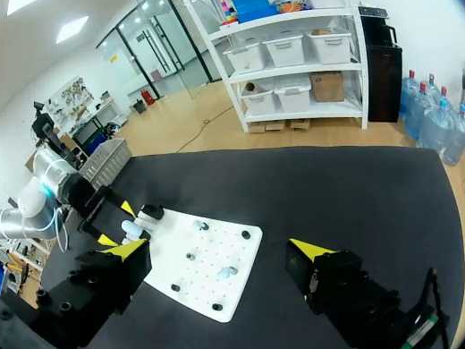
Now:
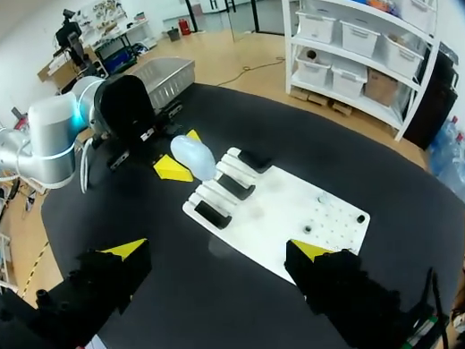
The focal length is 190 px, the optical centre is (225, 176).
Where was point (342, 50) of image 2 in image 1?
[275, 69]
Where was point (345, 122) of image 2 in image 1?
[307, 137]
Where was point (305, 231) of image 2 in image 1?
[189, 257]
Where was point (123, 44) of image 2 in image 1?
[96, 126]
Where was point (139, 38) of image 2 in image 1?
[110, 118]
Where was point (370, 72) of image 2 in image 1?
[312, 76]
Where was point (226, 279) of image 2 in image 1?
[141, 304]
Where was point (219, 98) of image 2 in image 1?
[144, 166]
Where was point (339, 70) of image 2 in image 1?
[282, 89]
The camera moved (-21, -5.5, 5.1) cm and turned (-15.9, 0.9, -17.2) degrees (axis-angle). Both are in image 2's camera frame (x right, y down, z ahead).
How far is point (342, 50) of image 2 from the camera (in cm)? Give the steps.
Same point in image 1: (275, 69)
Lens distortion: too large to triangulate
Depth by eye ~ 93.5 cm
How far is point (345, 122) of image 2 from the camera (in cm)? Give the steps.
Same point in image 1: (307, 137)
Lens distortion: too large to triangulate
Depth by eye ~ 130.8 cm
